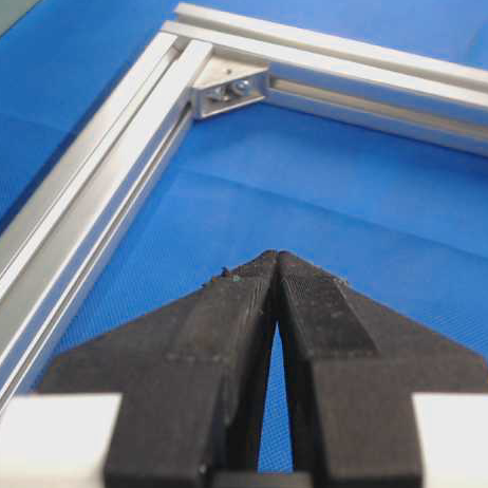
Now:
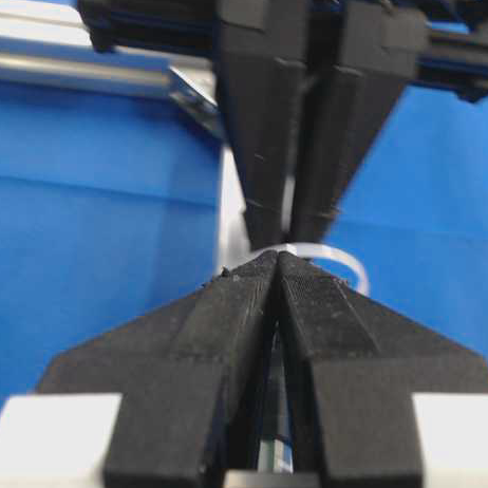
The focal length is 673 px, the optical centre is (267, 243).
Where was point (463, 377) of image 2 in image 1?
on the gripper
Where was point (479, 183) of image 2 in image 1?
out of view
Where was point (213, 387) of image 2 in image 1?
on the gripper
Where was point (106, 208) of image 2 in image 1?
out of view
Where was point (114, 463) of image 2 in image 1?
on the gripper
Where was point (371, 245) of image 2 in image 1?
out of view
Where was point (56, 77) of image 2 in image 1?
out of view
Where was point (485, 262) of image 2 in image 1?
out of view
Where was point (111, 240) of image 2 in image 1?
out of view
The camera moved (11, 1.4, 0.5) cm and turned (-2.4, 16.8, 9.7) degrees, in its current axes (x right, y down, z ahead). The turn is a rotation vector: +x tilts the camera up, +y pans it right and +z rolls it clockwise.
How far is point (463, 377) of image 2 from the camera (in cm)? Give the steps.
Match in image 1: it moves with the camera, so can't triangulate
Estimated depth ≈ 7.2 cm
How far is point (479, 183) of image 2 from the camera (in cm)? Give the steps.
Match in image 1: out of view, so can't triangulate
Estimated depth ≈ 34.2 cm
